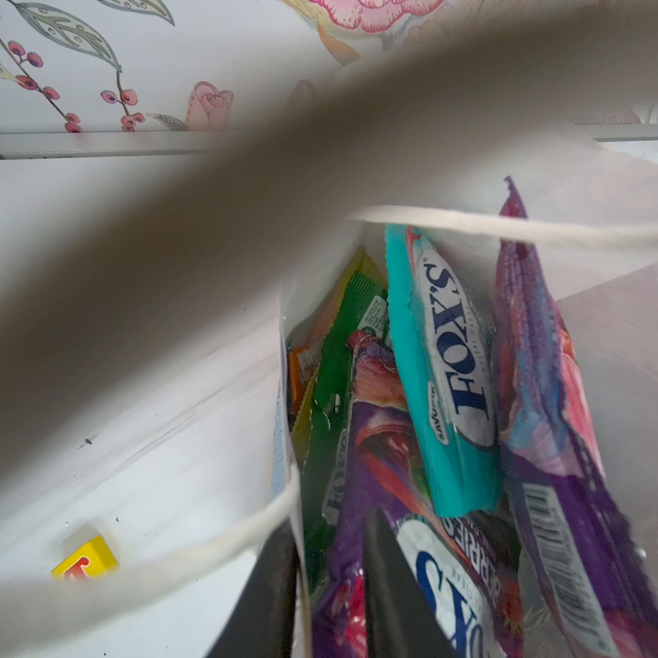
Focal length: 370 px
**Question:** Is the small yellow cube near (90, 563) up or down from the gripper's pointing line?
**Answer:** down

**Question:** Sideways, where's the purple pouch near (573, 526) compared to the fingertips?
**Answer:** right by 6.2 cm

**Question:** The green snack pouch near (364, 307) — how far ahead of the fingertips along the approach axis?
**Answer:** ~12.5 cm

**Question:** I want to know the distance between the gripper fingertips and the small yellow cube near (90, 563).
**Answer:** ~26.8 cm

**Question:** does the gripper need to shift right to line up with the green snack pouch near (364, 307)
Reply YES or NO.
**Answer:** YES

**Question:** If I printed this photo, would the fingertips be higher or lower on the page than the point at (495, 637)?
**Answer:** higher

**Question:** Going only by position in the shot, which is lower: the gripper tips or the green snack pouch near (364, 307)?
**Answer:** the gripper tips

